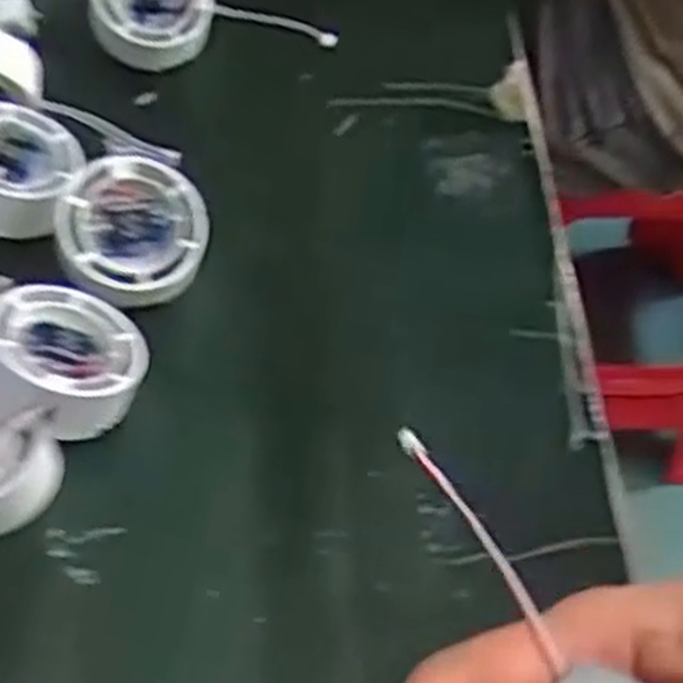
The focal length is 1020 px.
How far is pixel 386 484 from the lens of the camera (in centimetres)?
36.2

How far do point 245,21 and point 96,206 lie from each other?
6.02 inches

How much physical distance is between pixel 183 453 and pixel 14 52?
0.194 metres

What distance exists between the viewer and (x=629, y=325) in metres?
1.483

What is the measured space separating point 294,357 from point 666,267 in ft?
3.958

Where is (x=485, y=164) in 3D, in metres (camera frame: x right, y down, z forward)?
(0.064, -0.078, 0.463)

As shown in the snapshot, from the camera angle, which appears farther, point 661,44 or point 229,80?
point 661,44

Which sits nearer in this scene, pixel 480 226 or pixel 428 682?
pixel 428 682

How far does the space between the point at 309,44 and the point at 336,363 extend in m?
0.185

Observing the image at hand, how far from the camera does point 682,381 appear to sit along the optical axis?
3.580 ft

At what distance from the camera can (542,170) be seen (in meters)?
0.464

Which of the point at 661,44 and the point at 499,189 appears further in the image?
the point at 661,44

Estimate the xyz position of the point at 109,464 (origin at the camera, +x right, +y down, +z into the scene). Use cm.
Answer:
(-8.7, 4.6, 38.3)

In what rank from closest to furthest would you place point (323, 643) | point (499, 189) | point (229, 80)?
1. point (323, 643)
2. point (499, 189)
3. point (229, 80)

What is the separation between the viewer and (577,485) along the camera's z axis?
1.196 ft

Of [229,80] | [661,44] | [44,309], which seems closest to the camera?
[44,309]

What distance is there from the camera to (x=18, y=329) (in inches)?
14.05

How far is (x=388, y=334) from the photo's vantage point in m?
0.392

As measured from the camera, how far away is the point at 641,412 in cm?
113.1

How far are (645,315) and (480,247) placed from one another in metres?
1.097

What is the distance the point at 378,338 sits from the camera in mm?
390

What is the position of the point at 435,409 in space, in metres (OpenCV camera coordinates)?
(0.035, 0.026, 0.379)

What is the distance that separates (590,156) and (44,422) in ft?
1.970
